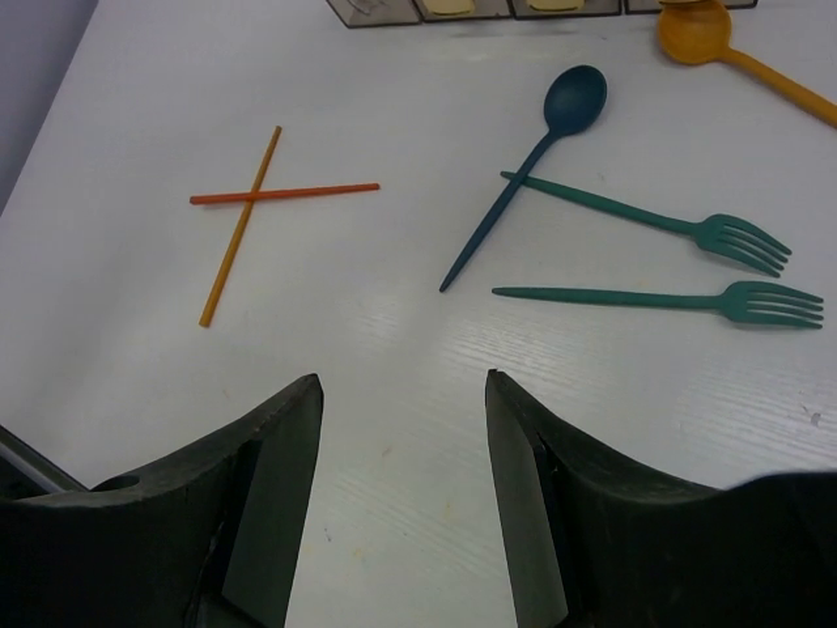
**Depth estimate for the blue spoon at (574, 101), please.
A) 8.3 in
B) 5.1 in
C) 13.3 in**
C

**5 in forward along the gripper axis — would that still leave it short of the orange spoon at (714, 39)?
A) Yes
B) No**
A

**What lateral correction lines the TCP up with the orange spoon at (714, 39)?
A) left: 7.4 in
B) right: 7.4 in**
B

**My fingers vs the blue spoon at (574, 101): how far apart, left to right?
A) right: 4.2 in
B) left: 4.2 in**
A

